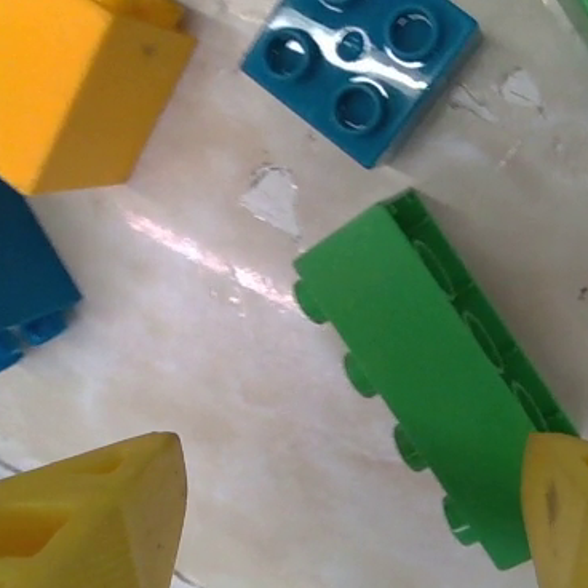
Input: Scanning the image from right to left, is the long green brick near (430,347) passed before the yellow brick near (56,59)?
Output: yes
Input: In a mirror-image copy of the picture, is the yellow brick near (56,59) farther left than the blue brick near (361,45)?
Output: no
